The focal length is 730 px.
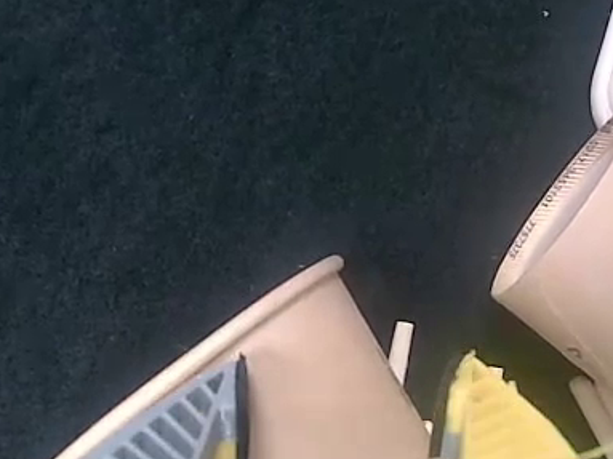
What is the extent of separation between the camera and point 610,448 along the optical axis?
183 millimetres

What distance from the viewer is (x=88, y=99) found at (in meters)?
0.18

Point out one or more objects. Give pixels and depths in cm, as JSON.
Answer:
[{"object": "black counter", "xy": [58, 99], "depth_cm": 18.0}]

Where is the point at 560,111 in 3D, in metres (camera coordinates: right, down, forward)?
(0.066, -0.031, 0.192)

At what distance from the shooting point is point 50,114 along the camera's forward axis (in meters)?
0.18

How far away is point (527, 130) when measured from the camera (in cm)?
19.1

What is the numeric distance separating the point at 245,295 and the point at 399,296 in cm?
4.0

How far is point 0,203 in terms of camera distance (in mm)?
178

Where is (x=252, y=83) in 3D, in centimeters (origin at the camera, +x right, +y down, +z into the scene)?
(-1.3, -3.6, 18.4)

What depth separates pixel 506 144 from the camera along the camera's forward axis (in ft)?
0.62

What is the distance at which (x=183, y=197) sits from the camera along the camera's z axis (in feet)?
0.60

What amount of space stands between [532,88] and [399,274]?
59mm

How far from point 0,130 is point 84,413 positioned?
0.07m

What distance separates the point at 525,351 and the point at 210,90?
0.344 feet

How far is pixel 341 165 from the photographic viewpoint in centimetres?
18.6
